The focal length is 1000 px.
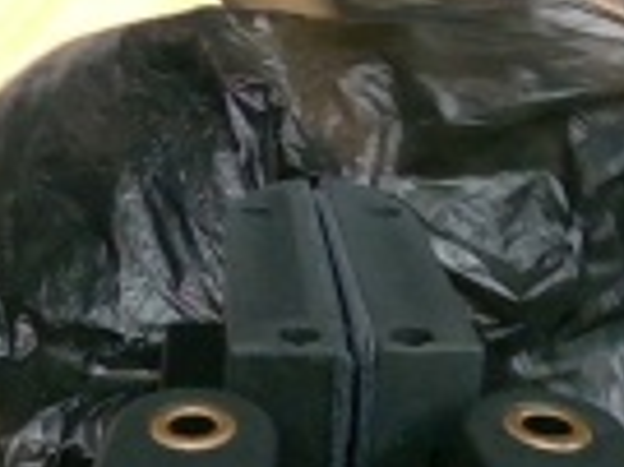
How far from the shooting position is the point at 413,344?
84 millimetres

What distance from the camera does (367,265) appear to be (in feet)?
0.31

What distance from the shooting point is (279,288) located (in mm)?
90

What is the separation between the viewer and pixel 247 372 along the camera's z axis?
8.0cm

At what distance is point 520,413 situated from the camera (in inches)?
3.06

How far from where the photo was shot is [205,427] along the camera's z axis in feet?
0.24

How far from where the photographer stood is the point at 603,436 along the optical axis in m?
0.07
